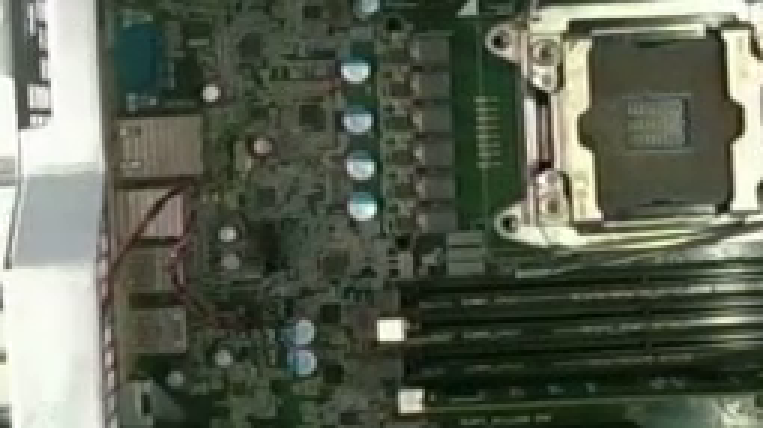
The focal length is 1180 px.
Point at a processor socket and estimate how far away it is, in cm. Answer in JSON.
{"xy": [659, 139], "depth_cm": 35.9}
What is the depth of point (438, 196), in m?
0.36
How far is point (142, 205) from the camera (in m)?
0.33
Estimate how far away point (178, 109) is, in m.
0.35
